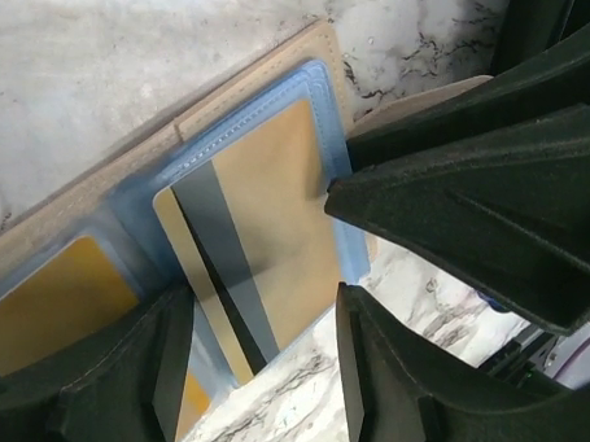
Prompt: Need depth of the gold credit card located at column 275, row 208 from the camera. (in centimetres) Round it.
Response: 16 centimetres from the camera.

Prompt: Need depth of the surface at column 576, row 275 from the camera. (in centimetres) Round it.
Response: 14 centimetres from the camera.

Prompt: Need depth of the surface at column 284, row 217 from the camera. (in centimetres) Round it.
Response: 16 centimetres from the camera.

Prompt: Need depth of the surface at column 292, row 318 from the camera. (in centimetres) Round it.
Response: 18 centimetres from the camera.

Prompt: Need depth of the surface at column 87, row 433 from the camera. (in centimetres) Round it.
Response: 7 centimetres from the camera.

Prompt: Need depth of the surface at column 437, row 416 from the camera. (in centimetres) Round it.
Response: 6 centimetres from the camera.

